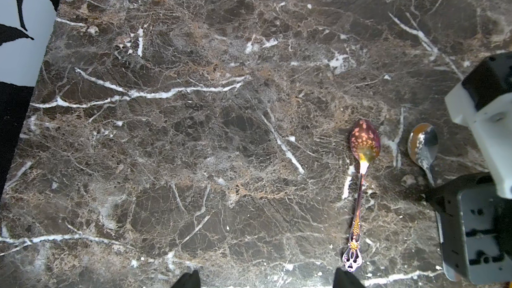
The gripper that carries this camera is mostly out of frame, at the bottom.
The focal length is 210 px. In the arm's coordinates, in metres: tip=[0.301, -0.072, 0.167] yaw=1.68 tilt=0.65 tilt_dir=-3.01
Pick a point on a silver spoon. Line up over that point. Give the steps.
Silver spoon: at (422, 144)
Where the gripper would land: (265, 232)
Offset right in the image ≈ 0.181 m
Offset up in the image ≈ 0.093 m
Image right, in the arm's axes = (cos(yaw), sin(yaw)) = (cos(1.68), sin(1.68)) = (-0.109, 0.994)
Image up, in the arm's axes = (-sin(yaw), cos(yaw)) = (-0.994, -0.109)
Move = offset right * image right + offset up * image up = 0.181 * (-0.109, 0.994) + 0.093 * (-0.994, -0.109) = (-0.112, 0.170) m
New position = tip + move = (0.301, -0.072) + (-0.112, 0.170) = (0.189, 0.098) m
Length of the move = sqrt((-0.112)^2 + 0.170^2) = 0.204 m
Lined up to begin with (within 0.02 m)? 0.204 >= 0.02, so no
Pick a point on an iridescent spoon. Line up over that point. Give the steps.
Iridescent spoon: at (363, 136)
Where the gripper would land: (265, 232)
Offset right in the image ≈ 0.116 m
Offset up in the image ≈ 0.103 m
Image right, in the arm's axes = (cos(yaw), sin(yaw)) = (cos(1.68), sin(1.68)) = (-0.109, 0.994)
Image up, in the arm's axes = (-sin(yaw), cos(yaw)) = (-0.994, -0.109)
Move = offset right * image right + offset up * image up = 0.116 * (-0.109, 0.994) + 0.103 * (-0.994, -0.109) = (-0.115, 0.104) m
New position = tip + move = (0.301, -0.072) + (-0.115, 0.104) = (0.186, 0.032) m
Length of the move = sqrt((-0.115)^2 + 0.104^2) = 0.155 m
Lined up to begin with (within 0.02 m)? 0.155 >= 0.02, so no
